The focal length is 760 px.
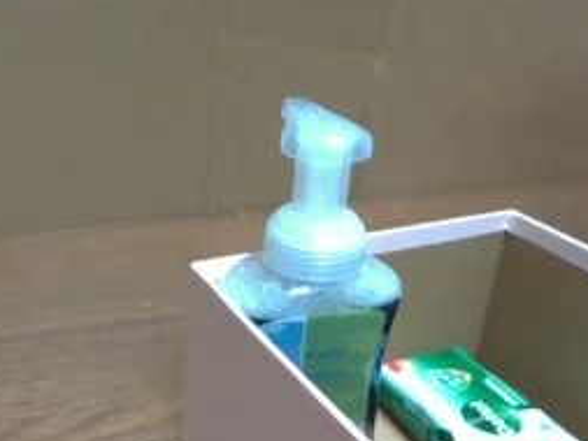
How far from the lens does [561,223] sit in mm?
701

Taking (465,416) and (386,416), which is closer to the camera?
(465,416)

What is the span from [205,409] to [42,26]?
1.108ft

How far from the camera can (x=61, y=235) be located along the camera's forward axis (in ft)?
1.94

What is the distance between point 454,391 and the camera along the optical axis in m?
0.40

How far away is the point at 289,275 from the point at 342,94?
1.240ft

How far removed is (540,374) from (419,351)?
0.197 feet

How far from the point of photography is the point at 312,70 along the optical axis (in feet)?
2.13

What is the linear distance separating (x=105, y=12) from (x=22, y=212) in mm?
168

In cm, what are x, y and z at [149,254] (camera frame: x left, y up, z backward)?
(11.1, -2.5, -57.4)

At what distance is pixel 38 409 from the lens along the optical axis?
15.11 inches

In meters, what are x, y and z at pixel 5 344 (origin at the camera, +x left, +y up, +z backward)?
(0.176, -0.076, -0.438)

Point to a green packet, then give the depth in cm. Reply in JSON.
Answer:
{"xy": [472, 416], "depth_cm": 37.8}

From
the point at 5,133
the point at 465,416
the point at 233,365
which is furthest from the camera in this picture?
the point at 5,133

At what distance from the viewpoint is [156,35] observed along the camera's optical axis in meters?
0.58

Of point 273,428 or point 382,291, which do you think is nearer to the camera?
point 273,428

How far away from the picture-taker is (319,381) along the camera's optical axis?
0.33m

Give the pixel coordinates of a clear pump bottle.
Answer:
[319, 286]

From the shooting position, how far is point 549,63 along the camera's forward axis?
0.74 meters
